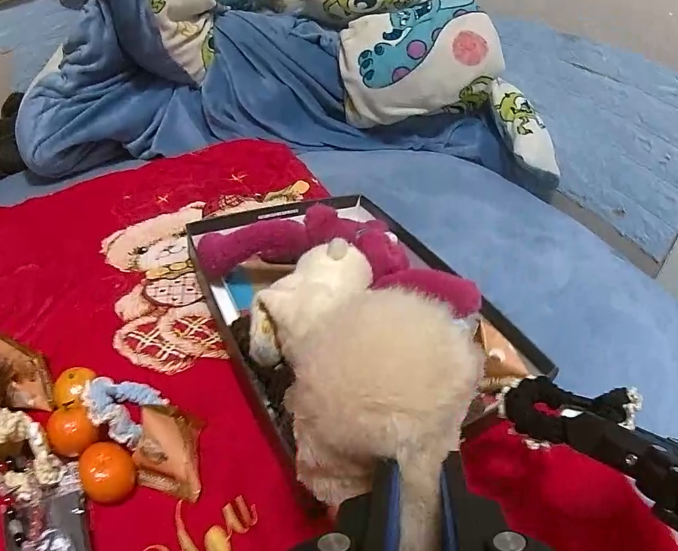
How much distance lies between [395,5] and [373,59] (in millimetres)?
184

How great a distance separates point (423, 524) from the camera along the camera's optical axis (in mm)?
90

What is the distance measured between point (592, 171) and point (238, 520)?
0.93 m

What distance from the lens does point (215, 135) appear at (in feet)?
2.44

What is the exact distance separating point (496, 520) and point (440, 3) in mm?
946

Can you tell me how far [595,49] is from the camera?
28.17 inches

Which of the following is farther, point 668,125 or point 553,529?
point 668,125

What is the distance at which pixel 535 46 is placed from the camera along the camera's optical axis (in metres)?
0.86

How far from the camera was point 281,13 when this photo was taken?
0.89m

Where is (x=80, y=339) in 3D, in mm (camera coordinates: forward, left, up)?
(313, 232, -43)

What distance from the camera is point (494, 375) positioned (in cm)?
28.3

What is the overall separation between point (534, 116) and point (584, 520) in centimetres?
87.3

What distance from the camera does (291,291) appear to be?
25.6 centimetres

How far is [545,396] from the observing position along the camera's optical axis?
18.8 centimetres

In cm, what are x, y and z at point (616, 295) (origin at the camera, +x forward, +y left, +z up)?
(47.9, -37.7, -1.4)

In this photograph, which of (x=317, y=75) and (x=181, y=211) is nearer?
(x=181, y=211)

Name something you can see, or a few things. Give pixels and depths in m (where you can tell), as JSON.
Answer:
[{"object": "black box", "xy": [225, 324], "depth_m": 0.296}, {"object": "fluffy beige hair clip", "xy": [382, 365]}, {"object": "red blanket", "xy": [43, 215]}]

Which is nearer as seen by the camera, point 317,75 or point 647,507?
point 647,507
